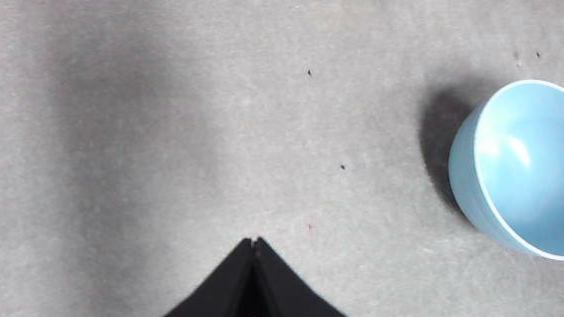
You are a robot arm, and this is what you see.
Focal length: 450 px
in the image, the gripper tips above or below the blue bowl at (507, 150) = Below.
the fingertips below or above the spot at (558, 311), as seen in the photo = Above.
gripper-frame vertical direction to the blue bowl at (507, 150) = Down.
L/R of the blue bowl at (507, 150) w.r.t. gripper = Right.
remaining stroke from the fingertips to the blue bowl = 9.2 inches.
